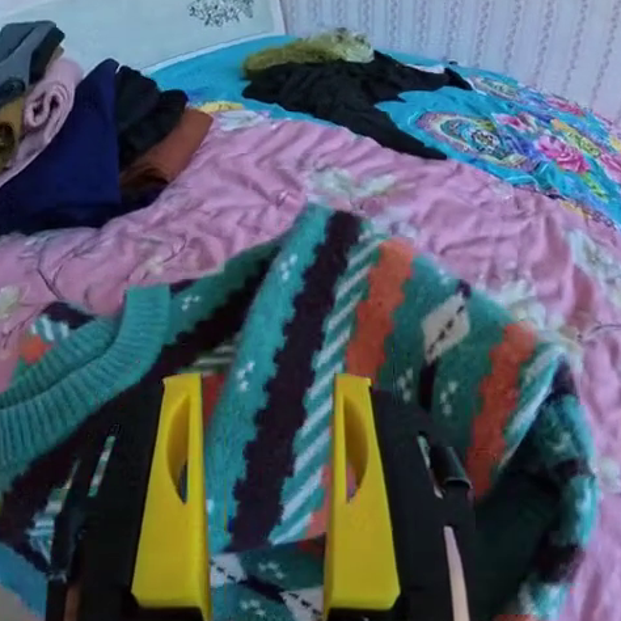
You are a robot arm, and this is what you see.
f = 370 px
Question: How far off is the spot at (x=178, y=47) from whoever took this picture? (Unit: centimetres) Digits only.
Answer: 99.2

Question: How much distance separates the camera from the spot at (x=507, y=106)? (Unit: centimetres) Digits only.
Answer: 84.9

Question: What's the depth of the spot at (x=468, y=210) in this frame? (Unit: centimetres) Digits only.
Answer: 46.2

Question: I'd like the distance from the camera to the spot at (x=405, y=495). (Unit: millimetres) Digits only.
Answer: 73

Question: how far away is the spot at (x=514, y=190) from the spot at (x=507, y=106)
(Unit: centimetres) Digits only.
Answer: 52.9

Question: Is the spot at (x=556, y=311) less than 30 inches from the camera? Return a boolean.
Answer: true

